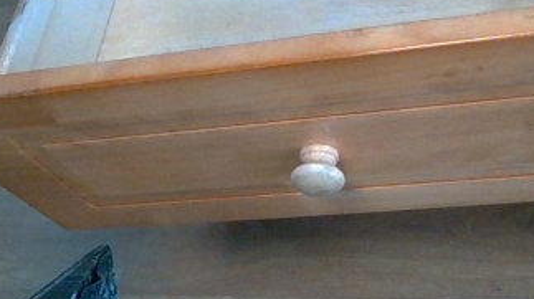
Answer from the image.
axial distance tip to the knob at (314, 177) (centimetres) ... 17.0
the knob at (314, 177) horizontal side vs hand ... left
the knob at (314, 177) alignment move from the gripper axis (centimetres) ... 1.0 to the left, 10.5 down
